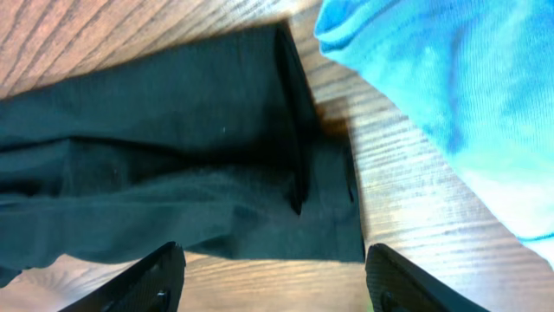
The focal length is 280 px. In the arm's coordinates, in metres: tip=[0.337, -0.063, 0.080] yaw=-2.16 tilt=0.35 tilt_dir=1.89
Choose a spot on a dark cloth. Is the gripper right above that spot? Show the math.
Dark cloth: at (168, 148)
Going straight down, the gripper lands at: (307, 122)
Offset right in the picture ≈ -0.093 m
Offset up in the picture ≈ -0.033 m
Picture right, in the arm's axes = (cos(yaw), sin(yaw)) = (cos(-2.16), sin(-2.16)) = (-0.556, -0.831)
Picture up, in the arm's axes = (-sin(yaw), cos(yaw)) = (0.831, -0.556)
Move = offset right × picture right + offset up × picture up = -0.093 × (-0.556, -0.831) + (-0.033) × (0.831, -0.556) = (0.024, 0.096) m
Goal = tip + move = (0.337, -0.063) + (0.024, 0.096) = (0.361, 0.033) m
Distance to move = √(0.024² + 0.096²) = 0.099 m
Lined up (within 0.02 m)? 0.099 ≥ 0.02, so no
